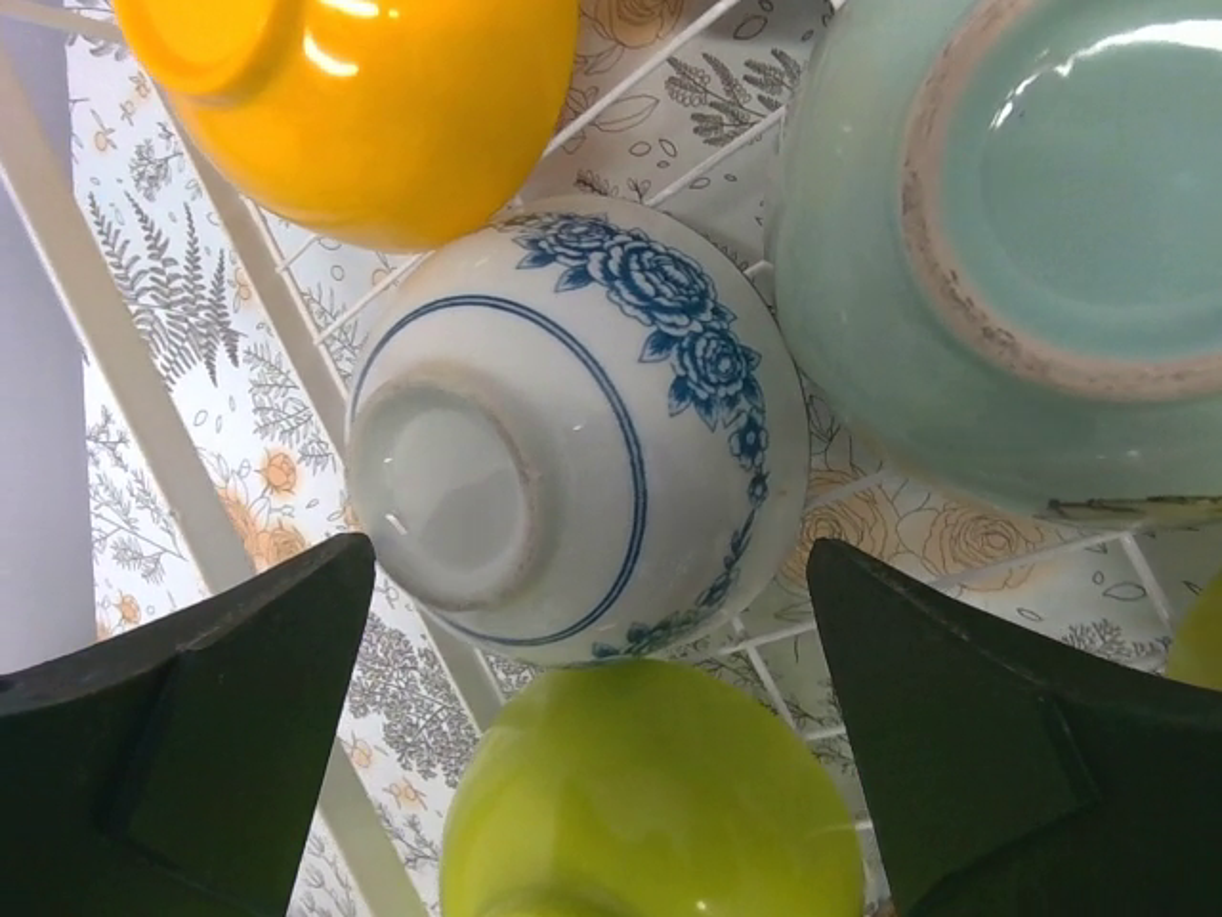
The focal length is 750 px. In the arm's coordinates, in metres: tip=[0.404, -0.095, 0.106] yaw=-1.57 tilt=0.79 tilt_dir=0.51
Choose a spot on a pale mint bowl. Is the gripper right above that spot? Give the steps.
Pale mint bowl: at (1032, 249)
Spot straight below the gripper: (589, 556)
Gap right in the picture ~ 0.070 m
Gap up in the picture ~ 0.056 m
Picture right, in the arm's axes = (cos(yaw), sin(yaw)) = (cos(-1.57), sin(-1.57)) = (0.001, -1.000)
Picture up, in the arm's axes = (-sin(yaw), cos(yaw)) = (1.000, 0.001)
Move = gap right * picture right + gap up * picture up = 0.070 * (0.001, -1.000) + 0.056 * (1.000, 0.001) = (0.056, -0.070) m
New position = tip + move = (0.404, -0.095) + (0.056, -0.070) = (0.460, -0.165) m
Distance to move = sqrt(0.056**2 + (-0.070)**2) = 0.090 m
Lined up (within 0.02 m)? 0.090 >= 0.02, so no
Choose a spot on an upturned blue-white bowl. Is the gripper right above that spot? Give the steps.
Upturned blue-white bowl: at (573, 430)
Spot straight below the gripper: (589, 556)
Gap right in the picture ~ 0.000 m
Gap up in the picture ~ 0.026 m
Picture right, in the arm's axes = (cos(yaw), sin(yaw)) = (cos(-1.57), sin(-1.57)) = (0.001, -1.000)
Picture up, in the arm's axes = (-sin(yaw), cos(yaw)) = (1.000, 0.001)
Move = gap right * picture right + gap up * picture up = 0.000 * (0.001, -1.000) + 0.026 * (1.000, 0.001) = (0.026, 0.000) m
New position = tip + move = (0.404, -0.095) + (0.026, 0.000) = (0.430, -0.095) m
Distance to move = sqrt(0.026**2 + 0.000**2) = 0.026 m
Lined up (within 0.02 m)? 0.026 >= 0.02, so no
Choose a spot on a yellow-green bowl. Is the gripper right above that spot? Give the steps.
Yellow-green bowl: at (650, 793)
Spot straight below the gripper: (589, 556)
Gap right in the picture ~ 0.012 m
Gap up in the picture ~ -0.053 m
Picture right, in the arm's axes = (cos(yaw), sin(yaw)) = (cos(-1.57), sin(-1.57)) = (0.001, -1.000)
Picture up, in the arm's axes = (-sin(yaw), cos(yaw)) = (1.000, 0.001)
Move = gap right * picture right + gap up * picture up = 0.012 * (0.001, -1.000) + (-0.053) * (1.000, 0.001) = (-0.053, -0.012) m
New position = tip + move = (0.404, -0.095) + (-0.053, -0.012) = (0.351, -0.107) m
Distance to move = sqrt((-0.053)**2 + (-0.012)**2) = 0.054 m
Lined up (within 0.02 m)? 0.054 >= 0.02, so no
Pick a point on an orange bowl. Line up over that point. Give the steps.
Orange bowl: at (363, 96)
Spot straight below the gripper: (589, 556)
Gap right in the picture ~ -0.051 m
Gap up in the picture ~ 0.091 m
Picture right, in the arm's axes = (cos(yaw), sin(yaw)) = (cos(-1.57), sin(-1.57)) = (0.001, -1.000)
Picture up, in the arm's axes = (-sin(yaw), cos(yaw)) = (1.000, 0.001)
Move = gap right * picture right + gap up * picture up = -0.051 * (0.001, -1.000) + 0.091 * (1.000, 0.001) = (0.091, 0.051) m
New position = tip + move = (0.404, -0.095) + (0.091, 0.051) = (0.495, -0.044) m
Distance to move = sqrt(0.091**2 + 0.051**2) = 0.104 m
Lined up to begin with (within 0.02 m)? 0.104 >= 0.02, so no
